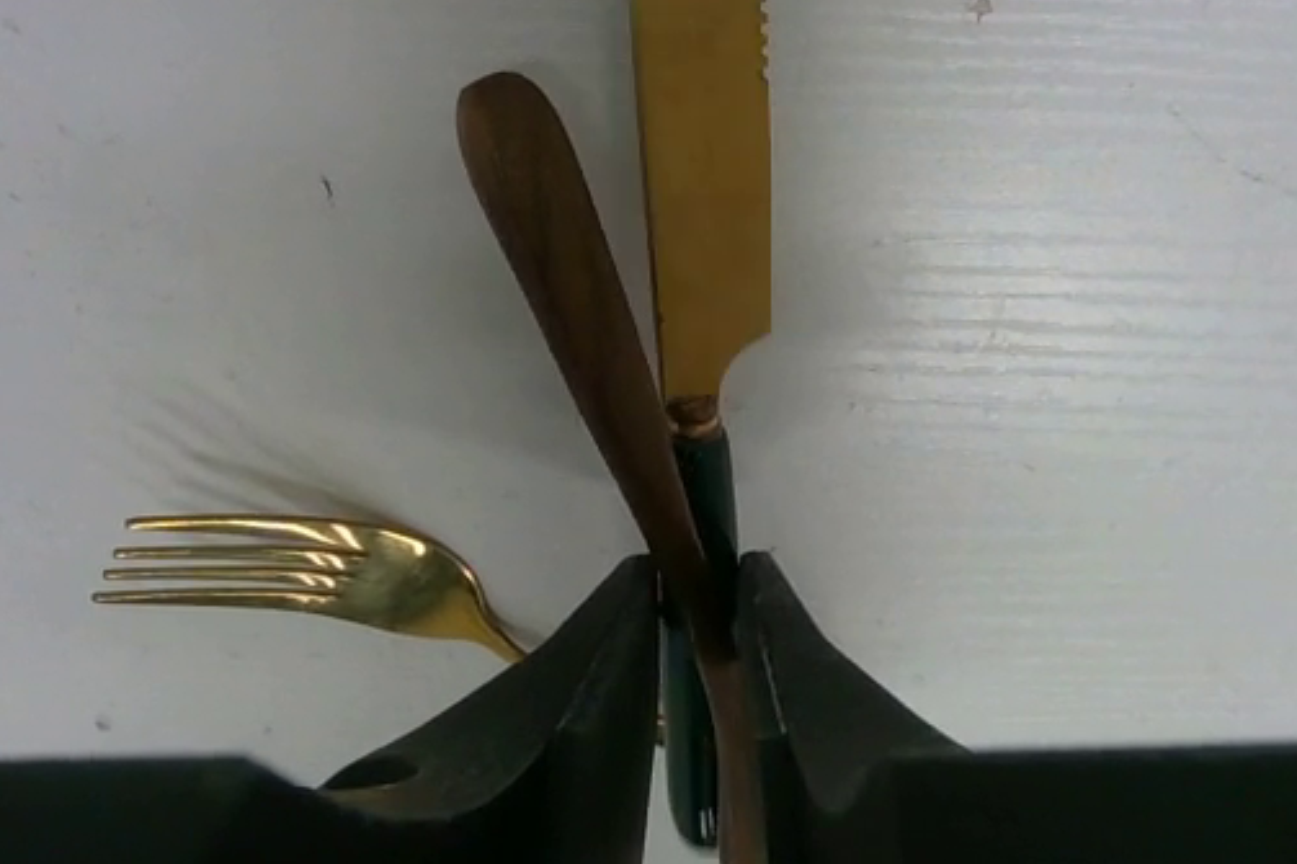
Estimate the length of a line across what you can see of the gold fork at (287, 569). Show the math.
True size ≈ 6.2 cm
Opposite edges: (124, 546), (487, 599)
Apparent size = √((487 − 124)² + (599 − 546)²) = 367 px
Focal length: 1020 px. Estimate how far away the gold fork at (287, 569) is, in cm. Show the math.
Depth = focal length × true size ÷ apparent size = 1020 × 6.2 ÷ 367 = 17.2 cm
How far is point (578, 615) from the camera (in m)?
0.115
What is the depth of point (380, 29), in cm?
12.3
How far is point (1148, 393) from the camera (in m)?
0.150
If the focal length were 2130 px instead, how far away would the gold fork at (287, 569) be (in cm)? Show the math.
Depth = focal length × true size ÷ apparent size = 2130 × 6.2 ÷ 367 = 36.0 cm
